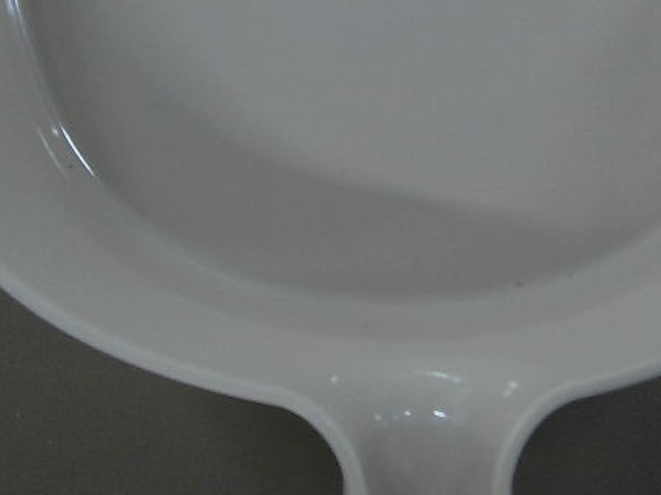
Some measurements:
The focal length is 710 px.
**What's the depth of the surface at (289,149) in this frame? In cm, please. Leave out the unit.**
18.9

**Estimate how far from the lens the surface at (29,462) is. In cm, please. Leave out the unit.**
20.6

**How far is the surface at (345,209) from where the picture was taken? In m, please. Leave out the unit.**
0.186

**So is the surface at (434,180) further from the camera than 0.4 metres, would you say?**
No

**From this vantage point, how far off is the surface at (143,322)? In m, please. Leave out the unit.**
0.153

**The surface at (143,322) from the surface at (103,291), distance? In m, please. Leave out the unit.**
0.012

